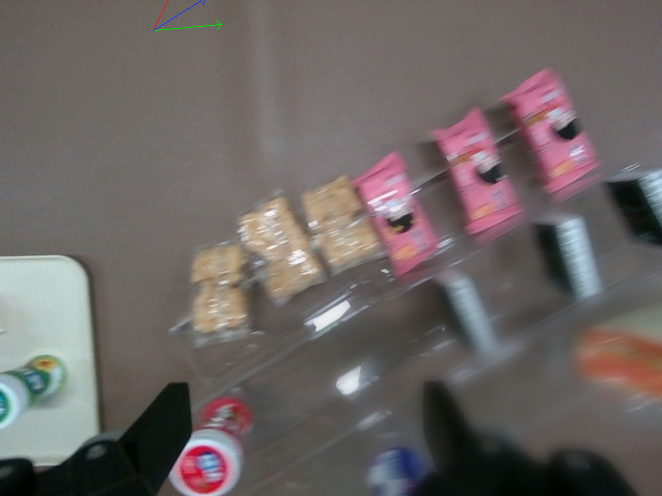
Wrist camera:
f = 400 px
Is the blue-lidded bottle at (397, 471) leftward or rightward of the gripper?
Right
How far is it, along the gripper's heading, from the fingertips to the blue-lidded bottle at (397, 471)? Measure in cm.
~15.5 cm
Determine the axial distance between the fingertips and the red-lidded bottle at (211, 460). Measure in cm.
~16.3 cm
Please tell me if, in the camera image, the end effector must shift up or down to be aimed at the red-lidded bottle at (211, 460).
Down
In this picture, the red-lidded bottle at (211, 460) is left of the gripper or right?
Left
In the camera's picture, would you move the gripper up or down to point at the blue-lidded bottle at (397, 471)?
Down
